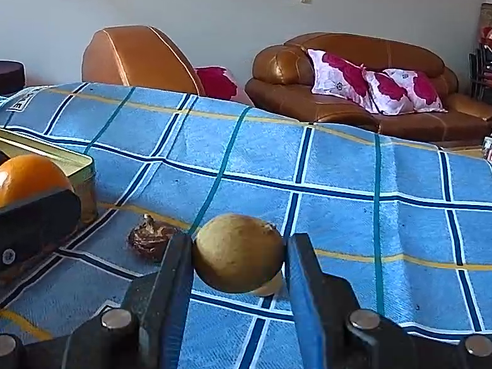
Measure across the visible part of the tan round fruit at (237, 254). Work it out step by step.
Real size ≈ 2.4 cm
Opposite edges: (231, 292), (245, 215)
Size in pixels = √((245 − 231)² + (292 − 215)²) = 78 px
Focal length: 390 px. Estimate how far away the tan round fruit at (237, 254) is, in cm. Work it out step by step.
Depth = focal length × real size / size in pixels = 390 × 2.4 / 78 = 12.0 cm
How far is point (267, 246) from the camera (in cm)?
11.5
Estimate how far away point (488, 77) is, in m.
3.22
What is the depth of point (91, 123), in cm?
44.8
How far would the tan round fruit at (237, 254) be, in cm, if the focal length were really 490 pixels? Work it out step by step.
Depth = focal length × real size / size in pixels = 490 × 2.4 / 78 = 15.1 cm
